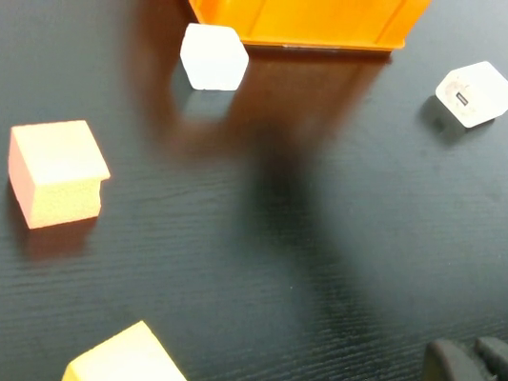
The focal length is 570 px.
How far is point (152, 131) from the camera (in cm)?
36.9
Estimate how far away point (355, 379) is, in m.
0.317
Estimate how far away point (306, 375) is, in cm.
30.7
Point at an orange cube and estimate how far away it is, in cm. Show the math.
Location: (57, 166)
Opposite edges: (50, 123), (68, 222)
Size in pixels = sqrt((68 - 50)^2 + (222 - 123)^2) = 101 px
True size: about 5.1 cm
Distance = focal length * true size / size in pixels = 570 * 5.1 / 101 = 28.8 cm
